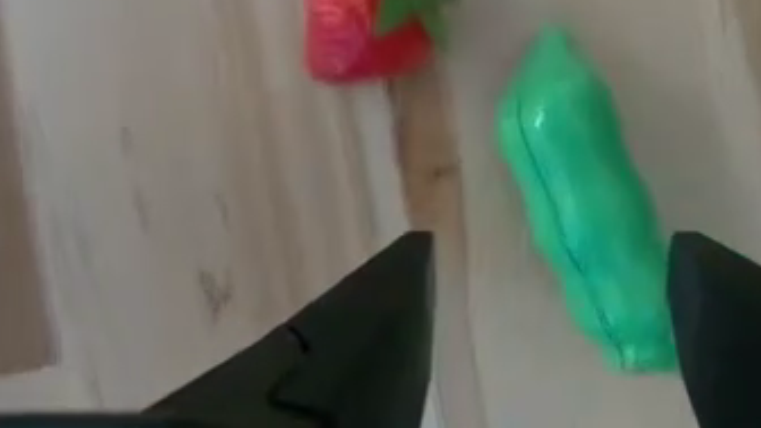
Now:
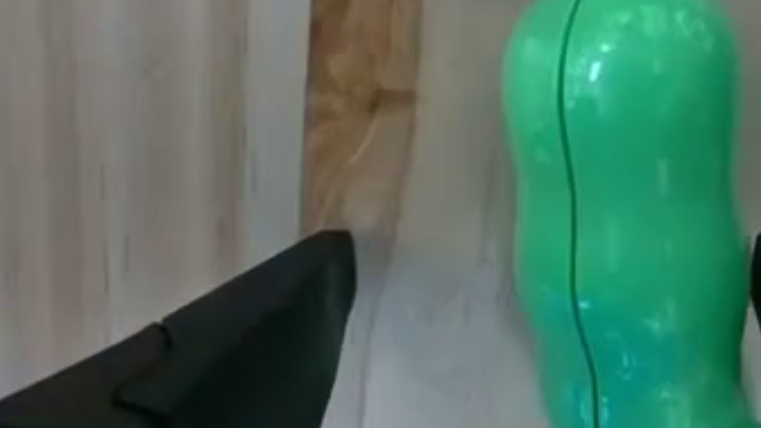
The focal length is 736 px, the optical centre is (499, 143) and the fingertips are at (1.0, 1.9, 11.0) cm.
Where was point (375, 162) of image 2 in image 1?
[444, 206]
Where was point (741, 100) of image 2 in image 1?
[622, 109]
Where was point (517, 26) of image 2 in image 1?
[497, 115]
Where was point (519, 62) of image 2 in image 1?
[503, 133]
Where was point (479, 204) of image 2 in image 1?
[507, 217]
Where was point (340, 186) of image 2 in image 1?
[429, 223]
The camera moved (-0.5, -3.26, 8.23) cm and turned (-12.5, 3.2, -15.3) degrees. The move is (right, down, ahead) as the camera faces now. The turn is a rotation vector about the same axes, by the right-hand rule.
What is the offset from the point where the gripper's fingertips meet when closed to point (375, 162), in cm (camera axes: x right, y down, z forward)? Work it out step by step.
In image 1: (444, 206)
Lens distortion: small
With the camera's turn undone = (444, 206) rotated by (12.5, -3.2, 15.3) degrees = (409, 24)
Disparity in y = 24 - 162 = -138 px
Pixels from centre = 24 - 143 = -119 px
Depth = (focal length × move down - pixels from centre × move ahead) / disparity = (736 × (-3.26) - (-119) × 8.23) / (-138) = (-2399.36 - (-979.37)) / (-138) = -1419.99 / (-138) = 10.3 cm
Right of the camera = (x - centre x) × depth / focal length = (375 - 499) × 10.3 / 736 = -1.7 cm
Down from the camera = (y - centre y) × depth / focal length = (162 - 143) × 10.3 / 736 = 0.3 cm
From the fingertips = (right, down, depth) - fingertips = (-1.7, 0.3, 10.3) - (1.0, 1.9, 11.0) = (-2.7, -1.6, -0.7) cm
Between the fingers? maybe
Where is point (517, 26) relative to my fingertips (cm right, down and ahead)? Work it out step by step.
In image 1: (497, 115)
Lens distortion: small
With the camera's turn undone = (497, 115) rotated by (12.5, -3.2, 15.3) degrees = (485, -53)
Disparity in y = -53 - 26 = -79 px
Pixels from centre = -53 - 143 = -196 px
Depth = (focal length × move down - pixels from centre × move ahead) / disparity = (736 × (-3.26) - (-196) × 8.23) / (-79) = (-2399.36 - (-1613.08)) / (-79) = -786.28 / (-79) = 10.0 cm
Right of the camera = (x - centre x) × depth / focal length = (517 - 499) × 10.0 / 736 = 0.2 cm
Down from the camera = (y - centre y) × depth / focal length = (26 - 143) × 10.0 / 736 = -1.6 cm
From the fingertips = (right, down, depth) - fingertips = (0.2, -1.6, 10.0) - (1.0, 1.9, 11.0) = (-0.8, -3.5, -1.0) cm
Between the fingers? no
